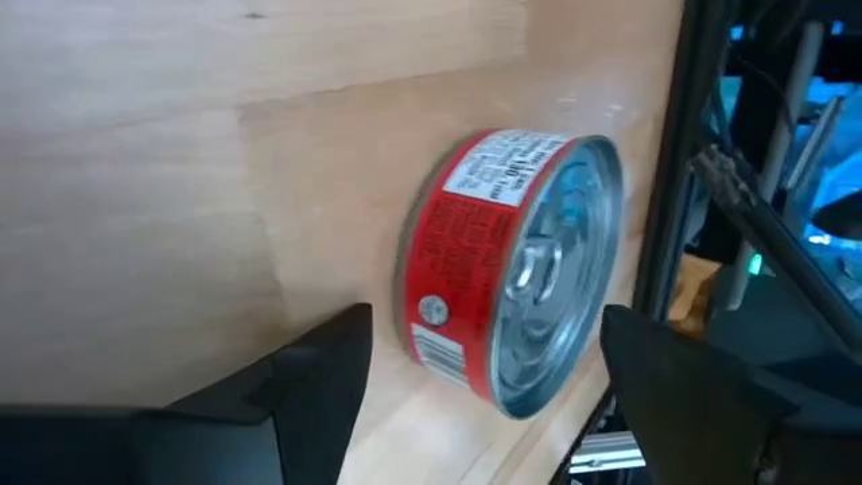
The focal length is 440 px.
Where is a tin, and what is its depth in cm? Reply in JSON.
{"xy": [507, 251], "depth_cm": 10.2}
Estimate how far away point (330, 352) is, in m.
0.079
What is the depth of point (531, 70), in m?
0.146
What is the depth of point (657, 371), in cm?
7.8
